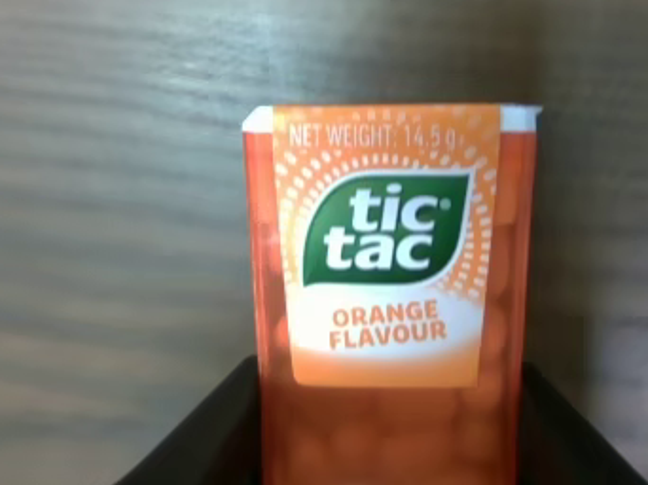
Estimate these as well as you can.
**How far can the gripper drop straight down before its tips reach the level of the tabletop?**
The fingertips are 1.7 centimetres off the tabletop.

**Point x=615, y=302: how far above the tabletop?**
Point x=615, y=302 is 0.0 centimetres above the tabletop.

